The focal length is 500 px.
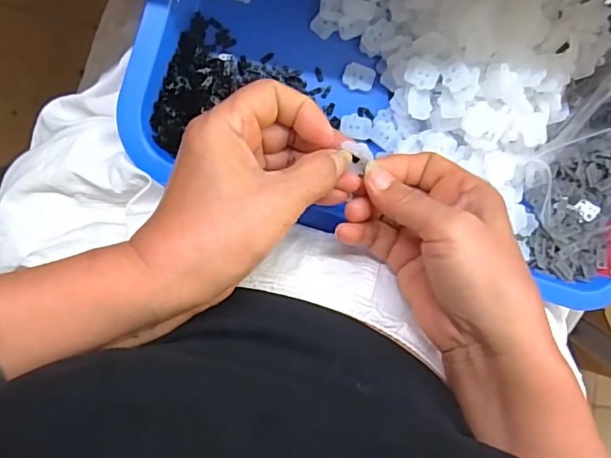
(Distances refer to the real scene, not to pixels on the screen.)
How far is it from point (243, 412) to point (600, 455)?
0.626 feet

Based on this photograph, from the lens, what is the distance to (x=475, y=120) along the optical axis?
1.101ft

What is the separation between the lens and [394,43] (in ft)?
1.128

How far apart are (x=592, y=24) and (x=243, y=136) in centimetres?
25.4

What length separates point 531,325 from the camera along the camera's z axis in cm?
24.0

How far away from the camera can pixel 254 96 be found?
0.245 meters

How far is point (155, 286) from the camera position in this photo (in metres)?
0.217

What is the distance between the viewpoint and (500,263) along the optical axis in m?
0.243

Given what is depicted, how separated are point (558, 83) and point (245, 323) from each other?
0.829ft

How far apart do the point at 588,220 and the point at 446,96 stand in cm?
15.1

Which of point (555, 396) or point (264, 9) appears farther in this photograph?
point (264, 9)

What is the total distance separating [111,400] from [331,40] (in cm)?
27.7

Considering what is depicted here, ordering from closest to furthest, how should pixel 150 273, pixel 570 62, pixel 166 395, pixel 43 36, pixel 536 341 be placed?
pixel 166 395, pixel 150 273, pixel 536 341, pixel 570 62, pixel 43 36

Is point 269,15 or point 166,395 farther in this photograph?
point 269,15

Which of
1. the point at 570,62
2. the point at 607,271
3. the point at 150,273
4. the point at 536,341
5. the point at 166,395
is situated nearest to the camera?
the point at 166,395

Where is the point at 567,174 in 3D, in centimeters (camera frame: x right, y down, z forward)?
(19.8, -4.1, 38.6)

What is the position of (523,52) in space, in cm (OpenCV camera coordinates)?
(13.8, -11.2, 32.4)

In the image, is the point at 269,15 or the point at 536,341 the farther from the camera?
the point at 269,15

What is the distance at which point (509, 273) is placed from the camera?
243 millimetres

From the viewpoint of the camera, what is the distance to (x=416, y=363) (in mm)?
276

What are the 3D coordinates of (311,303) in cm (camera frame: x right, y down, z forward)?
(0.3, 4.1, 27.5)

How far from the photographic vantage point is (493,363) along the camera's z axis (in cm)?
25.0

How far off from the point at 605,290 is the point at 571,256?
0.033 metres
